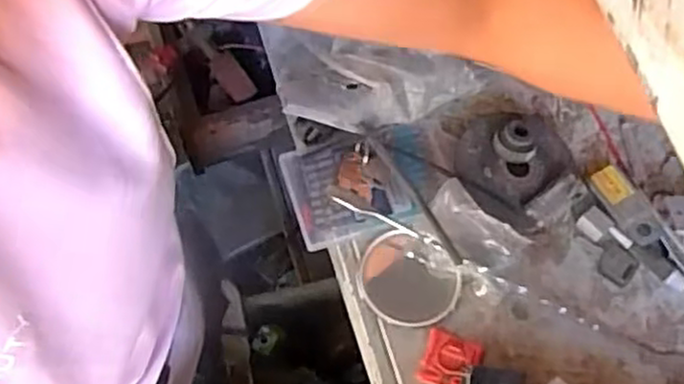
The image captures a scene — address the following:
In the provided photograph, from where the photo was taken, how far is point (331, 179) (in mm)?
485

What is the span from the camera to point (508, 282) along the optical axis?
0.46 metres

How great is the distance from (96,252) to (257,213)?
1.05m

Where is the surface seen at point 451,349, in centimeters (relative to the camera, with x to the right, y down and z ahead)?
(6.8, 9.7, 45.2)

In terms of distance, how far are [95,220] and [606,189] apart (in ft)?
1.09

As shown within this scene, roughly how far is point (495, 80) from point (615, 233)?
13.4 centimetres

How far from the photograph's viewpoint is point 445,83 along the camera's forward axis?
1.620 ft

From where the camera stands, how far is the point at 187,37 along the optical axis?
0.88 metres

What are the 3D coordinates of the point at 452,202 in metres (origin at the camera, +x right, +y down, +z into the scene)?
(0.071, 0.007, 0.470)

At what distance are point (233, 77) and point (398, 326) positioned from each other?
50.3 centimetres

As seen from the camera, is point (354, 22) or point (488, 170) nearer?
point (354, 22)

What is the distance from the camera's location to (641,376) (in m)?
0.45

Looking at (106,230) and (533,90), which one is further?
(533,90)

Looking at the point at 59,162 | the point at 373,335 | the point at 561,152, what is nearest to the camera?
the point at 59,162

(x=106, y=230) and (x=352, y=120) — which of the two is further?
(x=352, y=120)

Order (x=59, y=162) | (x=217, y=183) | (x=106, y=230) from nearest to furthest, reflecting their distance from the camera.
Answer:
(x=59, y=162)
(x=106, y=230)
(x=217, y=183)

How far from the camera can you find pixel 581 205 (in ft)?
1.61

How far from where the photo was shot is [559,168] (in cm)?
49.2

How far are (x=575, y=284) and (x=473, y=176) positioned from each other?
9.5cm

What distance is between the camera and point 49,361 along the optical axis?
1.006 ft

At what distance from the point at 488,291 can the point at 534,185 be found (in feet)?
0.26

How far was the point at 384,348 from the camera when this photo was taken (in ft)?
1.49

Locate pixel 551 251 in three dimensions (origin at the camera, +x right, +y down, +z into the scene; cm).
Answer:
(13.8, 3.9, 48.3)
